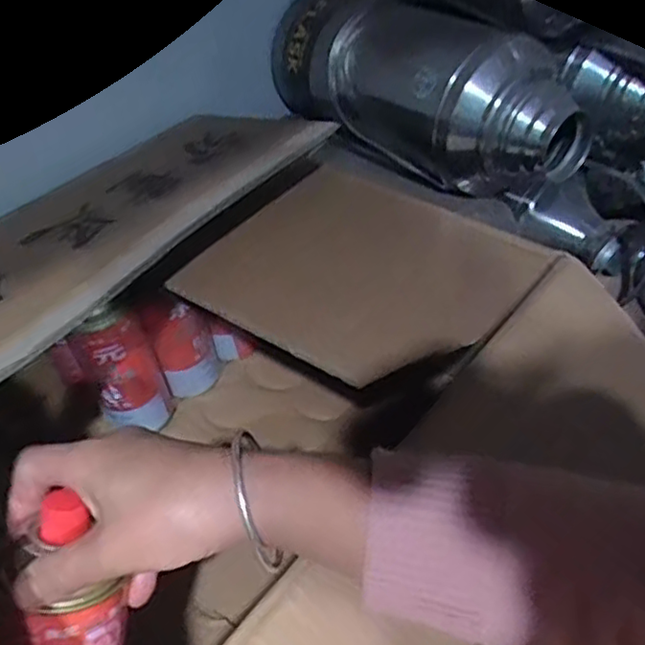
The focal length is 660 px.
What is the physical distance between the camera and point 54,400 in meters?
0.725

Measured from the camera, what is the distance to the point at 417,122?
2.079 feet

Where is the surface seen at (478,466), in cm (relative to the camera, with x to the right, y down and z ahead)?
(7.3, 6.7, 30.8)

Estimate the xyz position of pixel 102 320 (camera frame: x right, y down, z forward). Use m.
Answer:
(-0.193, -0.002, 0.583)

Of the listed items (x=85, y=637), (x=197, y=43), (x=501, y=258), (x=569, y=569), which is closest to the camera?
(x=569, y=569)

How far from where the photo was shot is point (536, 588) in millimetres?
286

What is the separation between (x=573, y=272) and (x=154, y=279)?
37.0 cm

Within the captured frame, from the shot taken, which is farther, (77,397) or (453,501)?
(77,397)

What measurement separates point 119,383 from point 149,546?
357 mm

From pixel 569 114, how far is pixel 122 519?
491mm

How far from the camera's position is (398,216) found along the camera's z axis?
1.886ft

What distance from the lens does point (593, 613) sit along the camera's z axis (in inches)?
10.96

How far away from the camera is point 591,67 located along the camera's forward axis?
661 mm

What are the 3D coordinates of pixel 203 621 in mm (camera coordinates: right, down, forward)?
(-97, 244, 543)

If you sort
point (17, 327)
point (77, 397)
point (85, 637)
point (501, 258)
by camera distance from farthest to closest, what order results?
1. point (77, 397)
2. point (501, 258)
3. point (17, 327)
4. point (85, 637)

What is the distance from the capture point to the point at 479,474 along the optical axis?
0.304 metres

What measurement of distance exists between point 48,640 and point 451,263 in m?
0.380

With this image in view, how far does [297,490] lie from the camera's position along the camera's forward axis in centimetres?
30.1

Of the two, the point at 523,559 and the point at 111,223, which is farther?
the point at 111,223

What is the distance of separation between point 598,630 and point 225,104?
29.86 inches

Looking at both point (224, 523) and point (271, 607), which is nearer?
point (224, 523)

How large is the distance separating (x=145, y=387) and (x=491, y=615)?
0.441 m

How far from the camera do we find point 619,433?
467 millimetres
